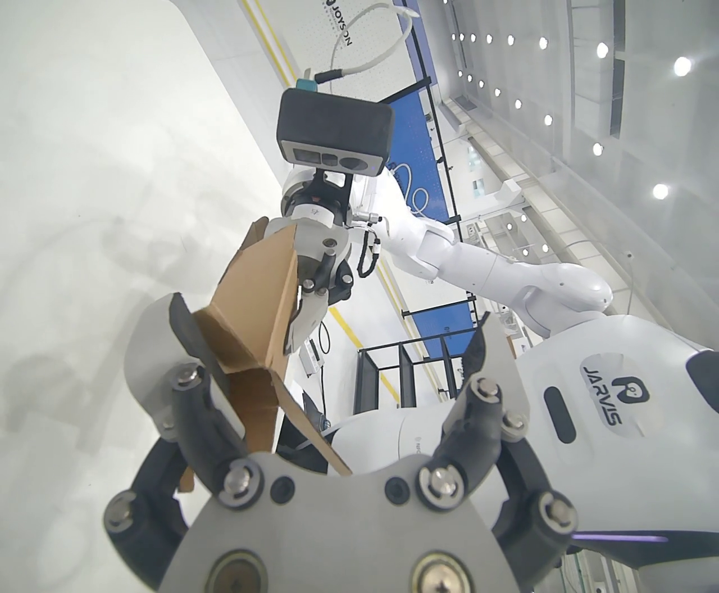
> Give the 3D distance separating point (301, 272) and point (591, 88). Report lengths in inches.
203.7
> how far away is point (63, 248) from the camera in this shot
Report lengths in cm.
22.4
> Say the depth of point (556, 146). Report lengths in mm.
4118
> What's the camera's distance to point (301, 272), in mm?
211
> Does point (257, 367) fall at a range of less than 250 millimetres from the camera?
Yes.
